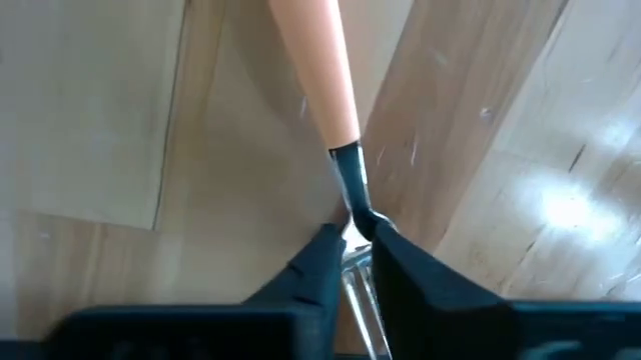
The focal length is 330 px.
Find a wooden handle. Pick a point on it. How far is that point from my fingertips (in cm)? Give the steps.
Where the fingertips would meet: at (358, 237), depth ≈ 10.9 cm
Wooden handle: at (307, 18), depth ≈ 6.8 cm
Forward = object depth - fingertip depth = 6.8 - 10.9 = -4.1 cm
Right of the fingertips ≈ -1.5 cm
Down from the fingertips ≈ -5.3 cm
Total distance = sqrt(forward^2 + right^2 + down^2) = sqrt((-4.1)^2 + (-1.5)^2 + (-5.3)^2) = 6.9 cm
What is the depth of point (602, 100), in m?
0.10
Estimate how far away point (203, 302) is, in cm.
10.4
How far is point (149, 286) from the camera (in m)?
0.10
